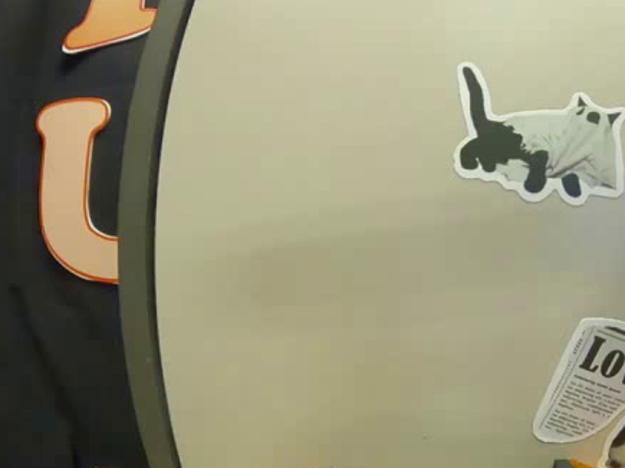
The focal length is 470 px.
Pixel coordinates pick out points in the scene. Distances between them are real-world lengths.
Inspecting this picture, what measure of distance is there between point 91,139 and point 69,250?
19.5 cm

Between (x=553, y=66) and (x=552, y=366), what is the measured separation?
0.381 feet

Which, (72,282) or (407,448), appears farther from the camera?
(72,282)

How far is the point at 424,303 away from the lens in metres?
0.145

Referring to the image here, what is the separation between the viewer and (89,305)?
2.263 ft

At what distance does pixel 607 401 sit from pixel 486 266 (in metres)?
0.070

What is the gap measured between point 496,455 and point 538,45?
0.546 feet

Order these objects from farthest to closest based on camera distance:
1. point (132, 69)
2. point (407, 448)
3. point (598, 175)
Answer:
point (132, 69) > point (407, 448) > point (598, 175)

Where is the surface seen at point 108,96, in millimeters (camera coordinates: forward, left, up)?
(658, 339, 245)

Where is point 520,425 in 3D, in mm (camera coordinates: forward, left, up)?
(133, -68, -76)

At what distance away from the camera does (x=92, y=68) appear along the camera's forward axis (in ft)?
2.181

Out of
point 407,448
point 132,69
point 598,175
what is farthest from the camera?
point 132,69

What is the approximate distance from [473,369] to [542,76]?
0.115 m

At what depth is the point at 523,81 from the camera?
13.3 centimetres

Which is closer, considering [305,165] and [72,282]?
[305,165]

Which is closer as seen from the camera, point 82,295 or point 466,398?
point 466,398

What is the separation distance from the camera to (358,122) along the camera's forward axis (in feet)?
0.504

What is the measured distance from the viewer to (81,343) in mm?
699

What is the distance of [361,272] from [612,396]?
0.101 metres

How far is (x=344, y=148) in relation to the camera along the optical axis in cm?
15.5

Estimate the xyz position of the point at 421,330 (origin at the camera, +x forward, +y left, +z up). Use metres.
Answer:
(0.146, -0.035, -0.037)

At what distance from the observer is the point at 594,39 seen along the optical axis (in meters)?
0.124

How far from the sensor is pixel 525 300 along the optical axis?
0.437 ft
